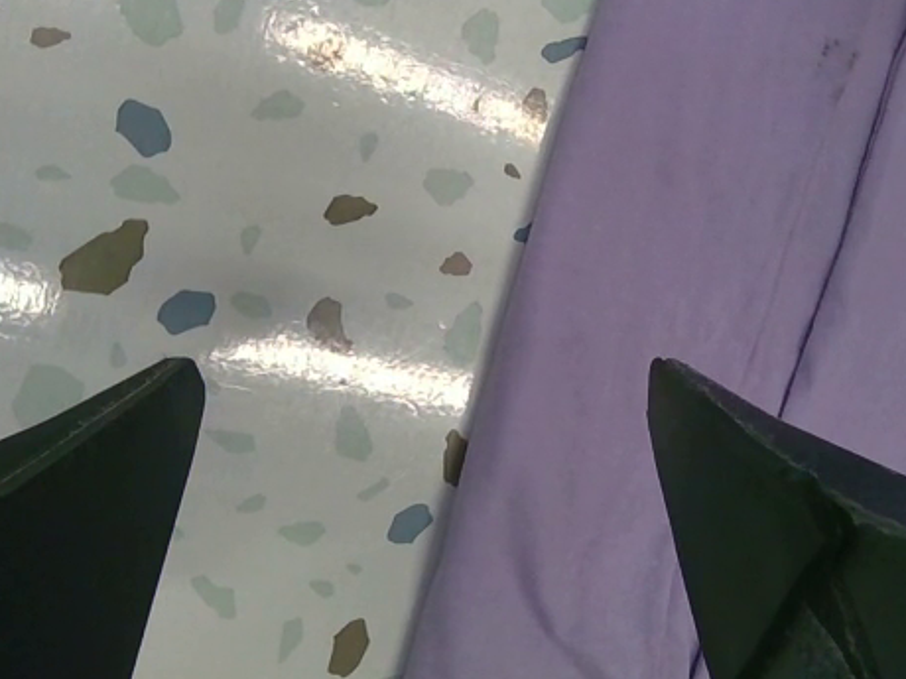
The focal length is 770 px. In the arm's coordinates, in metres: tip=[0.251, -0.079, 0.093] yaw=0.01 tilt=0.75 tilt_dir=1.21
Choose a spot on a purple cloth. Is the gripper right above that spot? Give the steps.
Purple cloth: pixel (808, 197)
Going straight down, the gripper lands at: (339, 288)
Error right in the picture ≈ 0.173 m
Error up in the picture ≈ 0.023 m
Picture right, in the arm's axes = (cos(yaw), sin(yaw)) = (cos(0.01), sin(0.01)) = (1.000, 0.010)
Picture up, in the arm's axes = (-sin(yaw), cos(yaw)) = (-0.010, 1.000)
Move = error right × picture right + error up × picture up = 0.173 × (1.000, 0.010) + 0.023 × (-0.010, 1.000) = (0.173, 0.025) m
Goal = tip + move = (0.251, -0.079) + (0.173, 0.025) = (0.424, -0.054) m
Length of the move = √(0.173² + 0.025²) = 0.175 m
Lined up (within 0.02 m)? 0.175 ≥ 0.02, so no
